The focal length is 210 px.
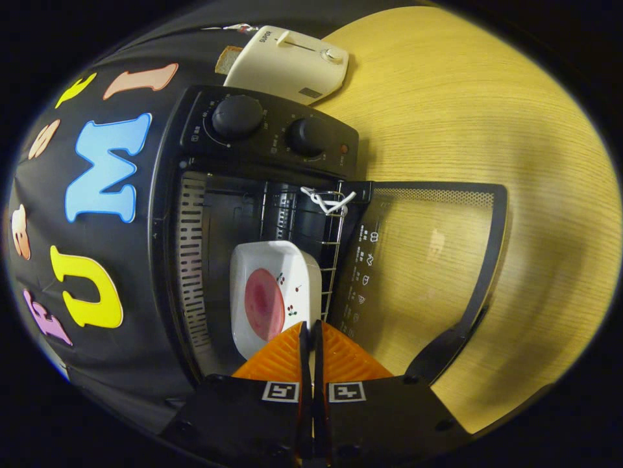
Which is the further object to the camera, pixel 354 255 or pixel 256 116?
pixel 354 255

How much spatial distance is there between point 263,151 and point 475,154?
0.532ft

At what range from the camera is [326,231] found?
0.561 feet

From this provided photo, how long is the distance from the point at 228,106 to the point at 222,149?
3.6cm

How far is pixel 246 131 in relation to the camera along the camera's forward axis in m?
0.121

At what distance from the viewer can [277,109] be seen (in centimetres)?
13.3

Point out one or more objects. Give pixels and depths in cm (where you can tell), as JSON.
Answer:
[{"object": "open toaster oven", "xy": [233, 214]}, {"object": "worktop", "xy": [479, 97]}, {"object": "door", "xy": [434, 260], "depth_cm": 14.2}]

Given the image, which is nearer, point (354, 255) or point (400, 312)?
point (400, 312)

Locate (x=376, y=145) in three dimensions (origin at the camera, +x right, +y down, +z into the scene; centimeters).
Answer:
(6.5, -10.3, 18.8)

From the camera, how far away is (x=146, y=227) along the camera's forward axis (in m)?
0.106

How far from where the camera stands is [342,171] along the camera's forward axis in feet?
0.595

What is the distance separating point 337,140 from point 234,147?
9.3cm

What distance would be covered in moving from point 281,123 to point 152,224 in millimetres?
124

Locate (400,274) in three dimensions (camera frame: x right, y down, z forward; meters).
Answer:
(0.076, 0.039, 0.163)

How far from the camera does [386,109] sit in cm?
17.7

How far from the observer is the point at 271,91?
231 mm

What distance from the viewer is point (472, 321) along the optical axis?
0.083 meters
